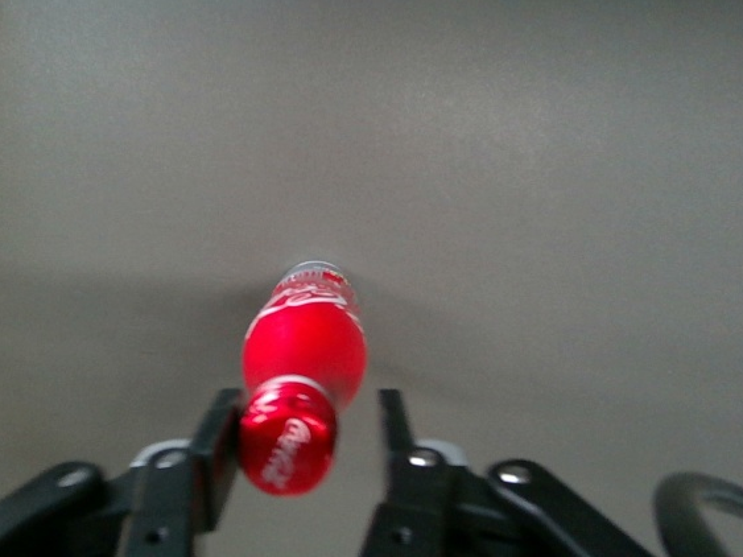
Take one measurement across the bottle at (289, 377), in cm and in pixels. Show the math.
Physical size ≈ 3.8 cm
Edges: (244, 375), (360, 381)
Apparent size = √((360 − 244)² + (381 − 375)²) = 116 px
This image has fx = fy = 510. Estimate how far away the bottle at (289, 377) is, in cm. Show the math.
Depth = focal length × physical size / apparent size = 510 × 3.8 / 116 = 16.7 cm
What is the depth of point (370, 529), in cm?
7.8
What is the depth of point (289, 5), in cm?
30.1
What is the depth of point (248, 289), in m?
0.315
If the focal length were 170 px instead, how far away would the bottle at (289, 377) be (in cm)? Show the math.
Depth = focal length × physical size / apparent size = 170 × 3.8 / 116 = 5.6 cm
